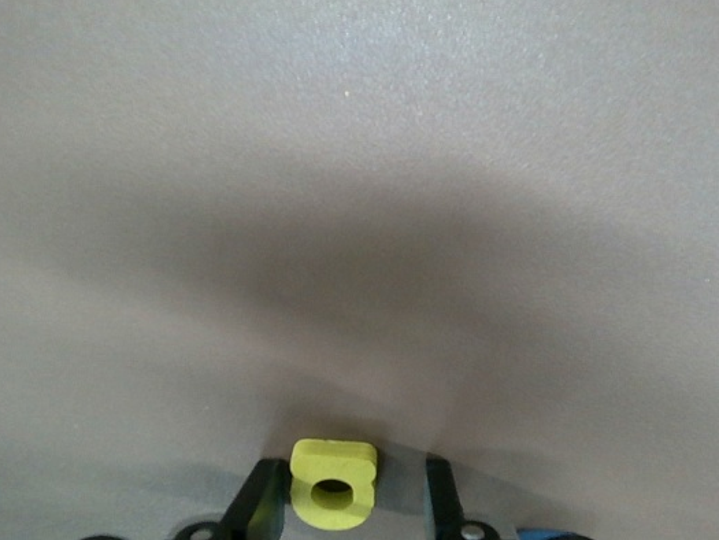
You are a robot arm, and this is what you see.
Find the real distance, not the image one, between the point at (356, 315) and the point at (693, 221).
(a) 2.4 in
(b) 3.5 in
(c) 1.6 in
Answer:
(b) 3.5 in
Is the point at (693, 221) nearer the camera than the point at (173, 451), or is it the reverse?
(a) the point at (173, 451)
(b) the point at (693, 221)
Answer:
(b) the point at (693, 221)
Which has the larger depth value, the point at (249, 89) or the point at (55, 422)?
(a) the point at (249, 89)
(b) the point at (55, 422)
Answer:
(b) the point at (55, 422)
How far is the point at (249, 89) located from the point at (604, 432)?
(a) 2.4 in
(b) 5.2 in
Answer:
(b) 5.2 in
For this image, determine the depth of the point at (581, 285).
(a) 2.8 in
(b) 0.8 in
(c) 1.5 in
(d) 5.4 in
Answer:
(d) 5.4 in
